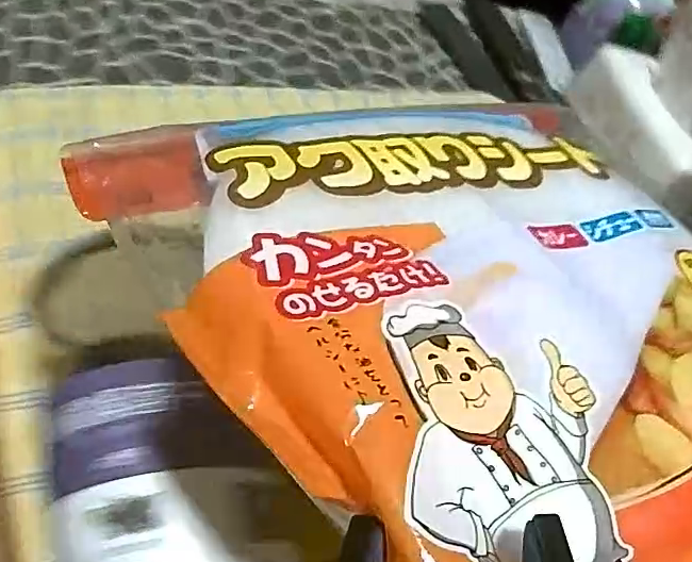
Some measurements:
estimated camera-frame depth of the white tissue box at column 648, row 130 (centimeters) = 53
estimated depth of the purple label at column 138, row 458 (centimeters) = 20
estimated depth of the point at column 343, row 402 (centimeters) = 13
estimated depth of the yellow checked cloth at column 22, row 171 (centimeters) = 38
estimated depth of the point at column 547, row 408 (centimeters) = 14
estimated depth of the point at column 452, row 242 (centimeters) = 17
